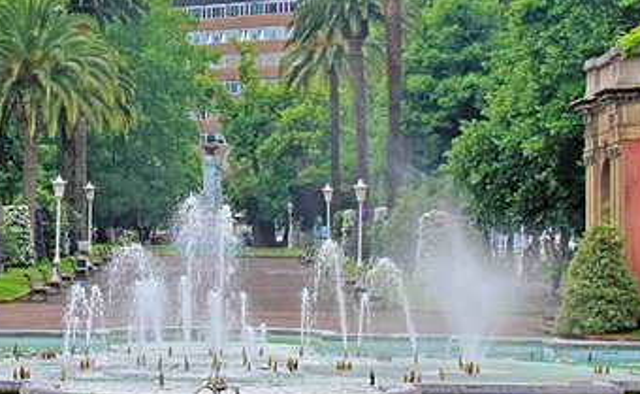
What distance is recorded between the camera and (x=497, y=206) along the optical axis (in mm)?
52766

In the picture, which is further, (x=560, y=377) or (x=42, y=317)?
(x=42, y=317)

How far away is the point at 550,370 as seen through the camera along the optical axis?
1190 inches

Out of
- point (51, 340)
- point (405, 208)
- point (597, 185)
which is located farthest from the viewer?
point (405, 208)

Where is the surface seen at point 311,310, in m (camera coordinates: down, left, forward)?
(3.41, 0.26, 50.95)

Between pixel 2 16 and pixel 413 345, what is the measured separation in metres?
40.3

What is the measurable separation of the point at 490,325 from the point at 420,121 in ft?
111

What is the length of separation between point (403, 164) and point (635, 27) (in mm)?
32340

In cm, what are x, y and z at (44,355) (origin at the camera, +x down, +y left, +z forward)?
(288, 502, 3037)

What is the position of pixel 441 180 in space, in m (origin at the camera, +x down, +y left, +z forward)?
(-0.67, -4.74, 66.06)

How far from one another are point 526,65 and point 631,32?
922cm

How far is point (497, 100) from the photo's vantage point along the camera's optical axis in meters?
52.5

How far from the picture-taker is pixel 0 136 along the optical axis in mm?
74953

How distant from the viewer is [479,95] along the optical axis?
72.1 metres

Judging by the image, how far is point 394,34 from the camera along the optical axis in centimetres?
6786

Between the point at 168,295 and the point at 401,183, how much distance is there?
1530 cm

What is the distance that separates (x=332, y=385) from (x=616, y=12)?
22634 millimetres

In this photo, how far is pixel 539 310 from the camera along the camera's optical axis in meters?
51.8

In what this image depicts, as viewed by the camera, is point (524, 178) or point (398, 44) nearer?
point (524, 178)

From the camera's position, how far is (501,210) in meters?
52.9

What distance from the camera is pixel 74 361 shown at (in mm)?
29569

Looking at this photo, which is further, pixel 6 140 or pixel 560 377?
pixel 6 140

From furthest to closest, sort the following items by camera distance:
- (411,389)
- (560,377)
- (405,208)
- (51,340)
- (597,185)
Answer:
(405,208), (597,185), (51,340), (560,377), (411,389)
